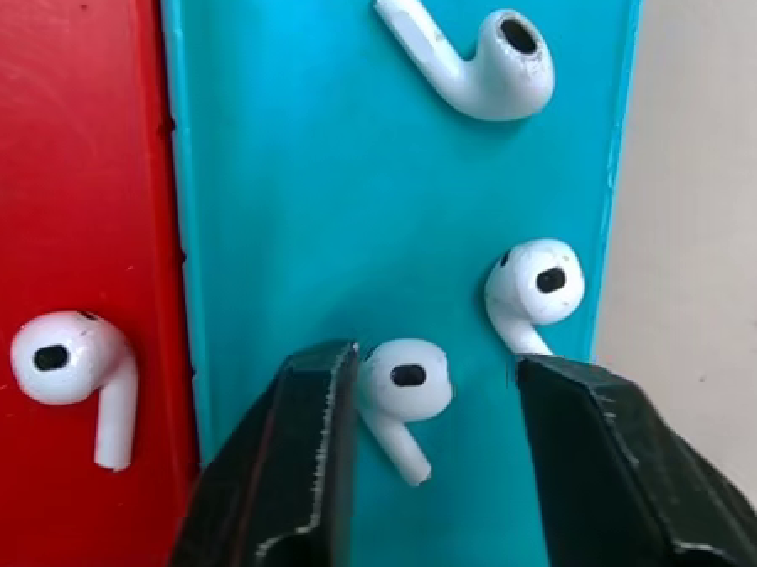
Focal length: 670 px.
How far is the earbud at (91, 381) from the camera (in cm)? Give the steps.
Real size ≈ 2.3 cm
Edges: (30, 321), (133, 422)
Apparent size = √((133 − 30)² + (422 − 321)²) = 144 px
Distance from the camera = focal length × real size ÷ apparent size = 670 × 2.3 ÷ 144 = 10.7 cm
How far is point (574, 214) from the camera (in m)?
0.12
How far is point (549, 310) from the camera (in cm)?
11.1
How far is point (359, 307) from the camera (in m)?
0.12
